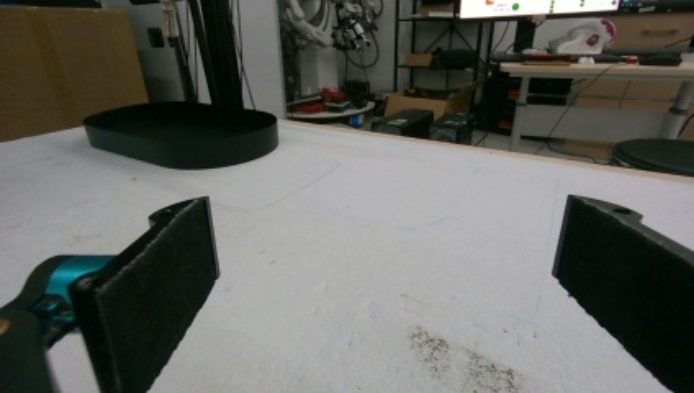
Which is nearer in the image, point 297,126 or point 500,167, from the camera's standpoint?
point 500,167

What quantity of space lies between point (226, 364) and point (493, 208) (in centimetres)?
21.8

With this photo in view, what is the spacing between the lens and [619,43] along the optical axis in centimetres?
169.0

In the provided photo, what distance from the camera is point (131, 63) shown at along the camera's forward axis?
184.1cm

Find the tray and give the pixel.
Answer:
[184, 136]

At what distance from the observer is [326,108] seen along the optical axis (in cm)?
306.4

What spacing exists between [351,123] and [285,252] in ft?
9.419

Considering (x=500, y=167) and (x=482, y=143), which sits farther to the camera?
(x=482, y=143)

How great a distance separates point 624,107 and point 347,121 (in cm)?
192.5

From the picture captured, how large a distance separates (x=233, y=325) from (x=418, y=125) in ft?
5.485

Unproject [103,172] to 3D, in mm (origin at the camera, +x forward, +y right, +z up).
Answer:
(376, -258, 25)

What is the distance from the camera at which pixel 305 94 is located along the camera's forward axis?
316.3 centimetres

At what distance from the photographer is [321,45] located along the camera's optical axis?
9.411ft

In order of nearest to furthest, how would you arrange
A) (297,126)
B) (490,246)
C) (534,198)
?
1. (490,246)
2. (534,198)
3. (297,126)

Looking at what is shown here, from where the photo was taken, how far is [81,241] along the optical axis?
0.253 m

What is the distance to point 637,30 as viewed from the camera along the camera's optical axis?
1.640m

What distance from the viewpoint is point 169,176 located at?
0.364 metres

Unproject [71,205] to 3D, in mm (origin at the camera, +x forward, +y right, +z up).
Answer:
(307, -240, -8)
